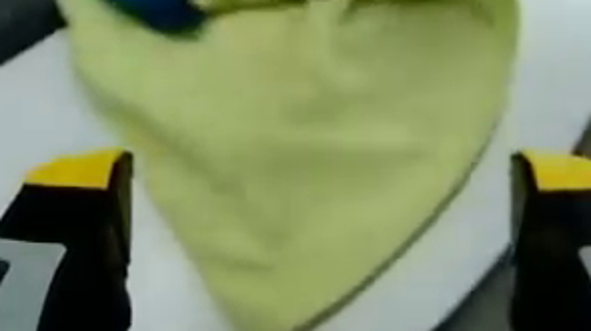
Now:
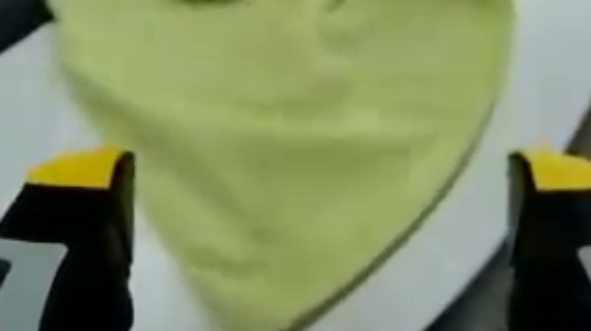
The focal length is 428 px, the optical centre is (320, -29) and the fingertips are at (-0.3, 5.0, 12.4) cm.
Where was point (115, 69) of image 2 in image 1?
[127, 75]
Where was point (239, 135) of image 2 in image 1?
[251, 141]
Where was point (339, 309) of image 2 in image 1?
[351, 309]
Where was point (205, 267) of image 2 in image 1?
[219, 268]
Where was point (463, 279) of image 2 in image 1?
[470, 282]
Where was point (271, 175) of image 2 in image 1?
[283, 180]
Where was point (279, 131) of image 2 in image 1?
[290, 137]
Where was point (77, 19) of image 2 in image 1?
[89, 25]
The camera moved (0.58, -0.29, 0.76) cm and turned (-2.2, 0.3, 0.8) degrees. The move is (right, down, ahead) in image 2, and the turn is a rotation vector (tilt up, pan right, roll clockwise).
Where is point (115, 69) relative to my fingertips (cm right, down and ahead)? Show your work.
Match in image 1: (127, 75)
Lens distortion: too large to triangulate
Estimated depth ~ 22.4 cm
Right of the camera ~ -12.0 cm
Down from the camera ~ 5.7 cm
From the fingertips = (right, down, depth) - fingertips = (-12.0, 5.7, 22.4) - (-0.3, 5.0, 12.4) = (-11.7, 0.7, 10.0) cm
If I closed now, would that point be between the fingertips? no
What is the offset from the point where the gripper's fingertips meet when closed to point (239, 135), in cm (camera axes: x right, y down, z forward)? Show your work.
Match in image 1: (251, 141)
Lens distortion: too large to triangulate
Estimated depth ~ 20.4 cm
Right of the camera ~ -4.1 cm
Down from the camera ~ 8.4 cm
From the fingertips = (right, down, depth) - fingertips = (-4.1, 8.4, 20.4) - (-0.3, 5.0, 12.4) = (-3.8, 3.4, 8.0) cm
If I closed now, would that point be between the fingertips? no
